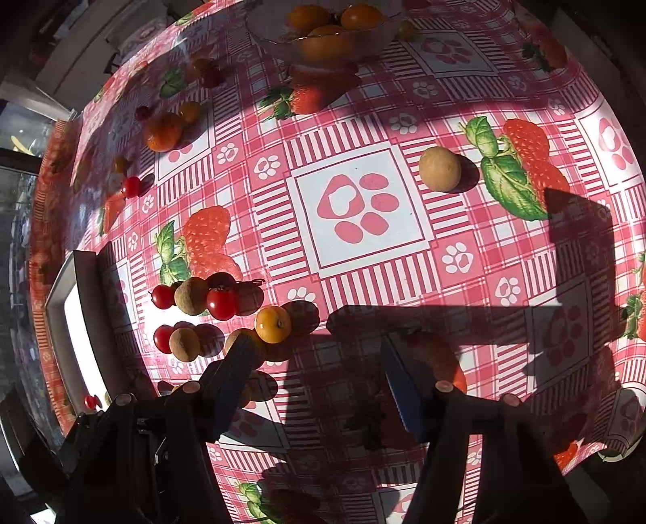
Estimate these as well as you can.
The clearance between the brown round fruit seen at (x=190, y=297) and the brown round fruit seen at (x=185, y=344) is 1.5 cm.
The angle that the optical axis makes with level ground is 77 degrees.
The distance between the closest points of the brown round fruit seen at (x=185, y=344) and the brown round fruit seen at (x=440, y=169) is 17.7 cm.
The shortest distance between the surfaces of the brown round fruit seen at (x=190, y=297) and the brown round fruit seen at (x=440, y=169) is 14.8 cm.
